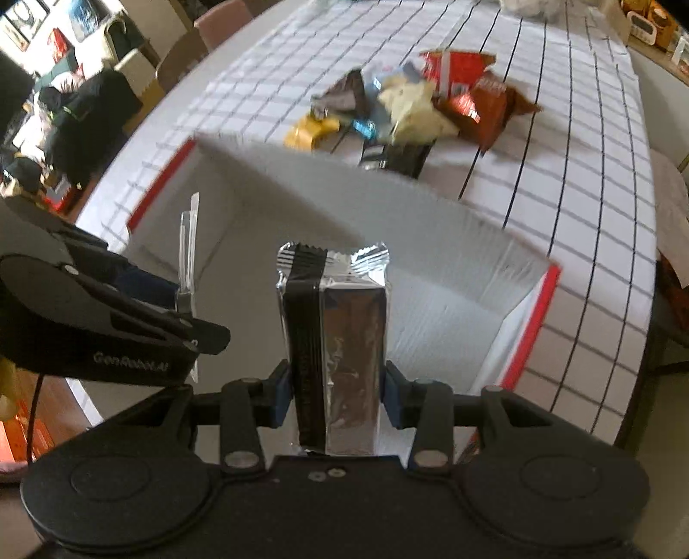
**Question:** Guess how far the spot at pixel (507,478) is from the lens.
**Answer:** About 4.7 centimeters.

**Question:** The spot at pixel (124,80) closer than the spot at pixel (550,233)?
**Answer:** No.

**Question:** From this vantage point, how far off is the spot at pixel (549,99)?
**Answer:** About 28.4 centimeters.

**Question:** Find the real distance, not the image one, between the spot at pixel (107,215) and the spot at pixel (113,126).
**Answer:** About 154.1 centimeters.

